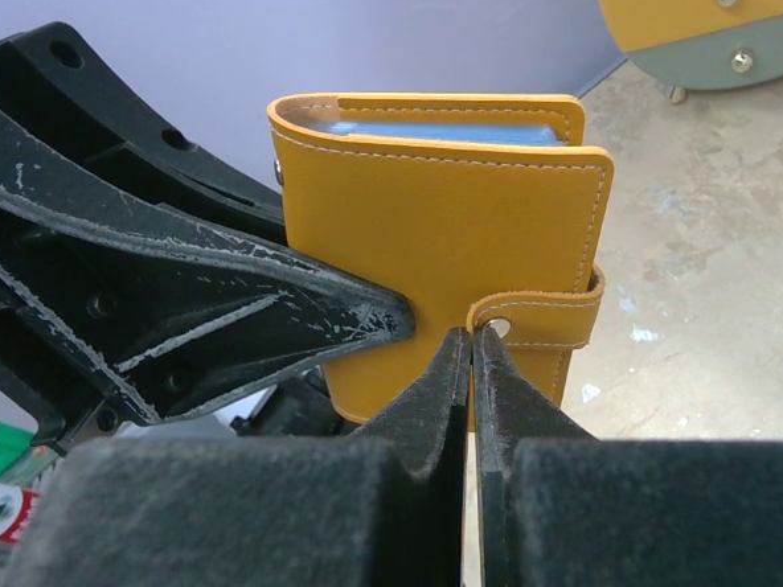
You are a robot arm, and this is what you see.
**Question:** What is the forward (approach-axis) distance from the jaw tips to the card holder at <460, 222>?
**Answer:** 0.5 in

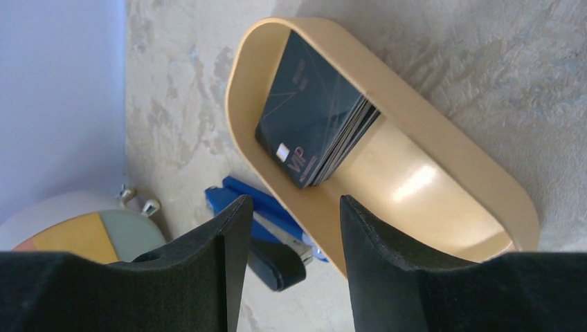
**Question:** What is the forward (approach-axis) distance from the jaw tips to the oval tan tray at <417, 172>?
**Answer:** 1.0 in

